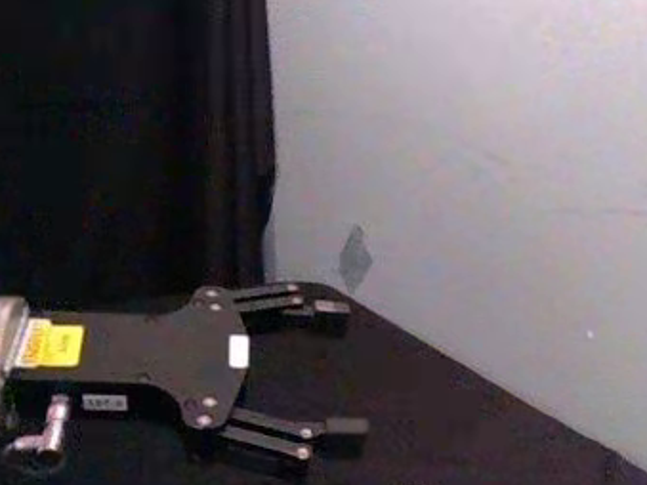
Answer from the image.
is the dark curtain located at 63,52 further away than 50 centimeters from cam
=> Yes.
How far is the spot at 573,428 located from the spot at 191,113?
=> 62.0 centimeters.
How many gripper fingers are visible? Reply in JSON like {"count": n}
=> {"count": 2}
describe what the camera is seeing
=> A black two-finger gripper with yellow and white labels reaches in from the left over a dark surface, with black fabric behind it and a plain pale grey surface on the right bearing a darker diamond-shaped mark.
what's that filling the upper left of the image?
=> It's black fabric hanging like a curtain.
